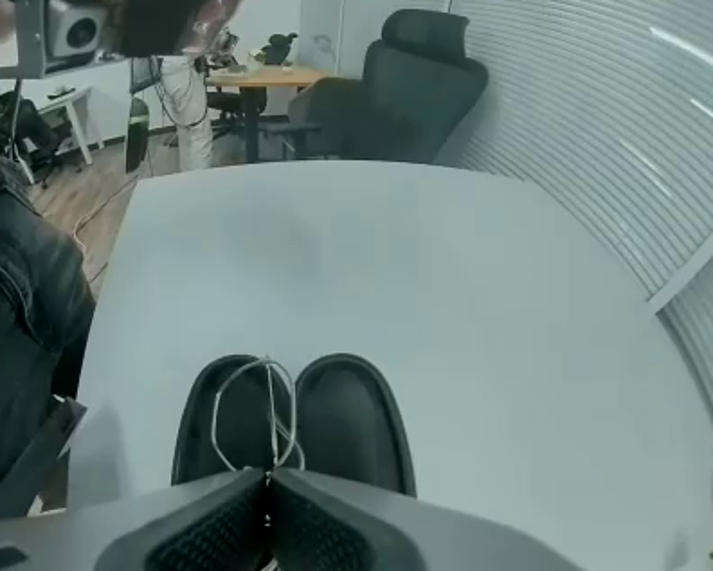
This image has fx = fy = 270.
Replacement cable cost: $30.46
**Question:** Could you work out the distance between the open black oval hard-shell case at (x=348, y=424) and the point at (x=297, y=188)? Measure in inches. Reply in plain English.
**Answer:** The Euclidean distance from the open black oval hard-shell case at (x=348, y=424) to the point at (x=297, y=188) measures 13.8 in.

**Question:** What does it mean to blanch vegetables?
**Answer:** Boil briefly, then chill in ice water

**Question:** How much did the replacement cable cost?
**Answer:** The replacement cable cost $30.46.

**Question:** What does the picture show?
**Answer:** A gripper reaches over a white table towards a pair of rounded black shapes with a pale cord on them, in what looks like an office.

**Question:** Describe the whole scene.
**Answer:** A white tabletop fills most of the view, with two rounded black shapes and a thin pale cord near the gripper at the bottom. Behind it are a black office chair, a wooden-topped desk and someone in light trousers, with slatted blinds along the right. A person in dark clothing is partly visible on the left.

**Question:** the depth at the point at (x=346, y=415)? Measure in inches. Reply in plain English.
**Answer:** The depth of the point at (x=346, y=415) is 6.8 in.

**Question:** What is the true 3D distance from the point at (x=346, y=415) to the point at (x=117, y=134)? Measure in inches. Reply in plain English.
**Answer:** Going straight from the point at (x=346, y=415) to the point at (x=117, y=134) covers 125.7 in.

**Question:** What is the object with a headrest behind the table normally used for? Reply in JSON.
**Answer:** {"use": "sitting"}

